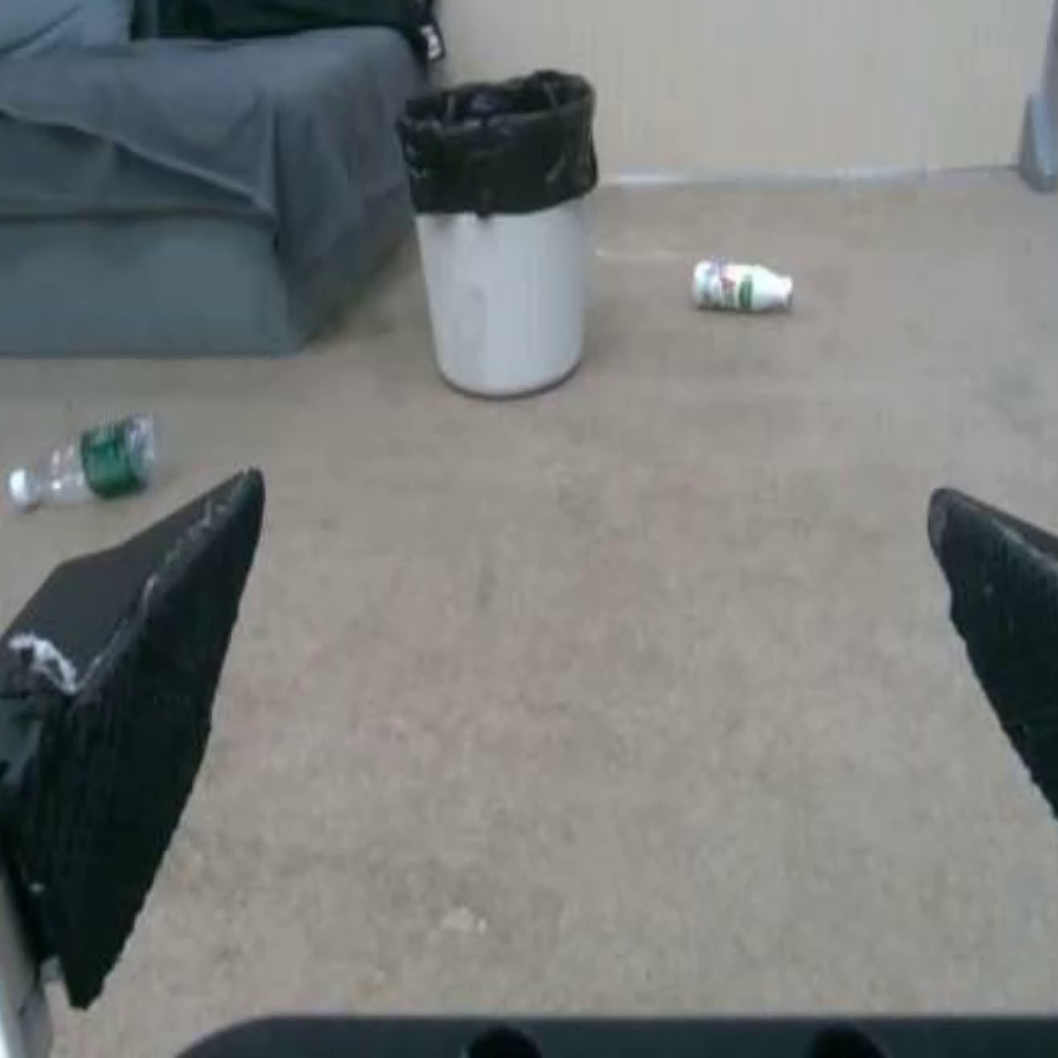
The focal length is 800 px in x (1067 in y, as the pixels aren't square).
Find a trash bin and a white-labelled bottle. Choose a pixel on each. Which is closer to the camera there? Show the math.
Trash bin: pixel (507, 241), depth ~ 93.0 cm
White-labelled bottle: pixel (741, 285), depth ~ 114.1 cm
Depths: 93.0 < 114.1
Answer: trash bin
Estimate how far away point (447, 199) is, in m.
0.918
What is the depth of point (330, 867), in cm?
53.5
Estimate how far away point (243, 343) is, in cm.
118.6
